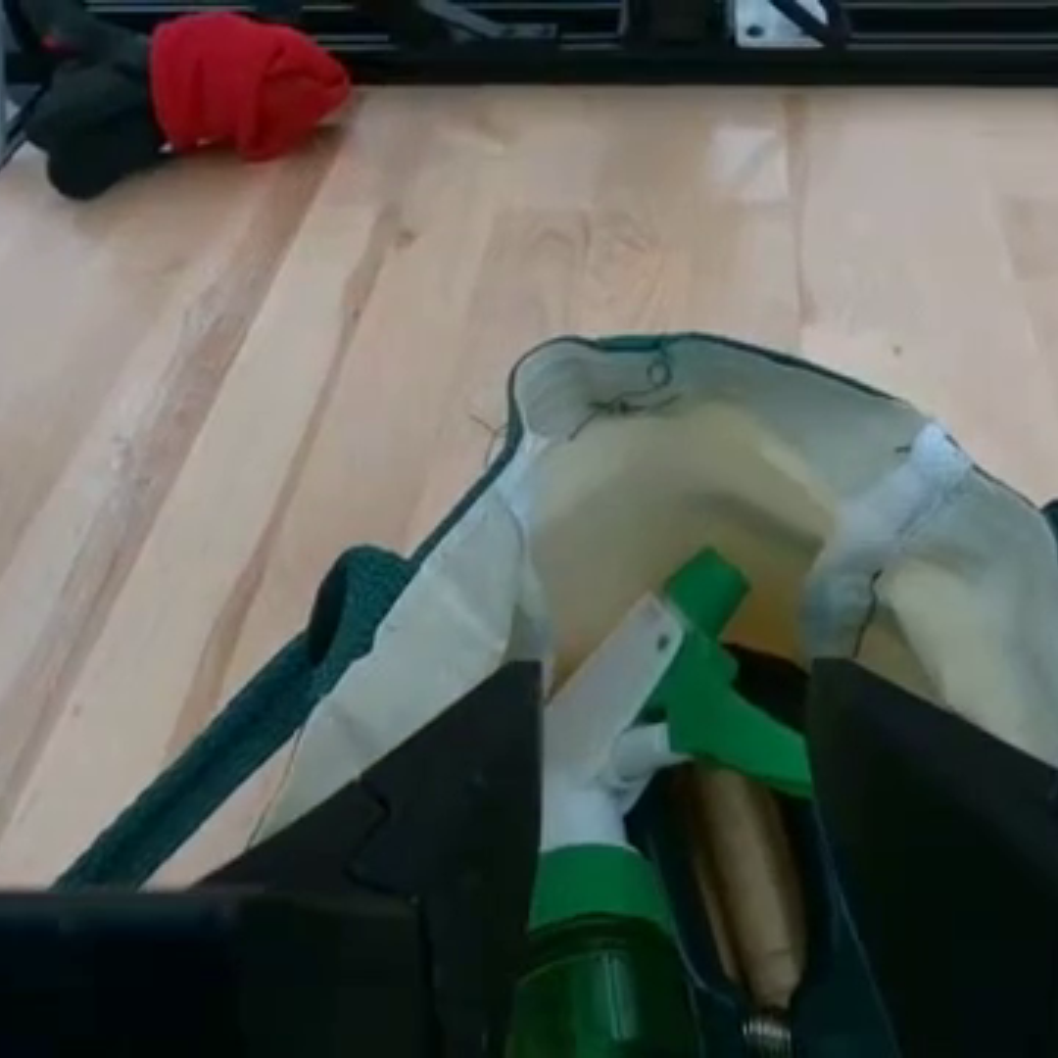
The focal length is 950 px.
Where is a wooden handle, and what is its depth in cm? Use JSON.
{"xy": [739, 853], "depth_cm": 18.8}
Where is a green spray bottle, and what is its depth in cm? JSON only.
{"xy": [606, 880], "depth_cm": 16.7}
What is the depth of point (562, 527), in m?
0.180
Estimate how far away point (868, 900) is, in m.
0.088
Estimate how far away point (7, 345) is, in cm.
41.0
